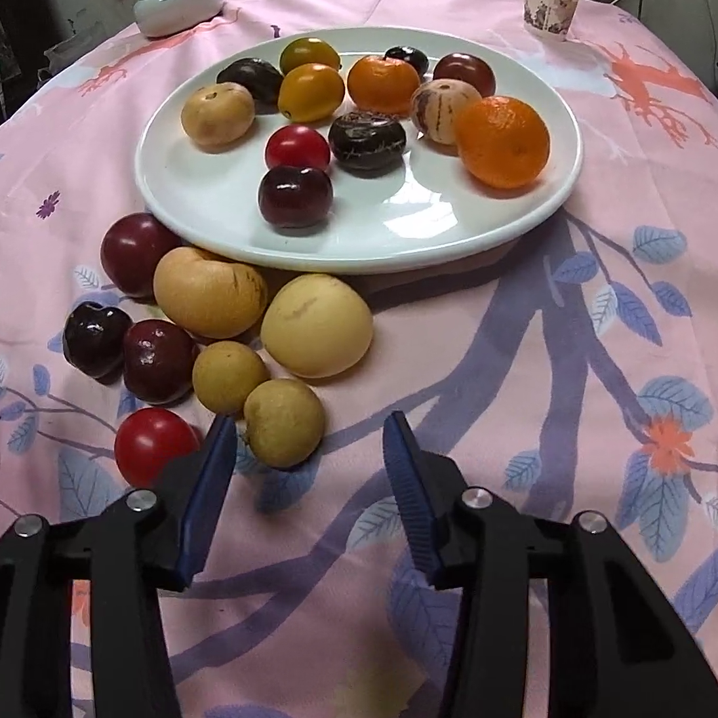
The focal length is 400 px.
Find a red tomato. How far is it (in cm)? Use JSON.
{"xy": [153, 435], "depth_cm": 12.2}
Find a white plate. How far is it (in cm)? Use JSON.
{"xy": [427, 213], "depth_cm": 18.1}
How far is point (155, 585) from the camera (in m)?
0.062
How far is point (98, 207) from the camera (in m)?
0.237
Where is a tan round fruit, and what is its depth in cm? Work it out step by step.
Position in the image: (317, 328)
Opposite edges: (276, 296), (359, 359)
Apparent size = sqrt((359 - 276)**2 + (359 - 296)**2) = 104 px
Physical size ~ 3.6 cm
Distance = focal length * physical size / apparent size = 400 * 3.6 / 104 = 13.8 cm
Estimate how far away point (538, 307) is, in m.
0.153
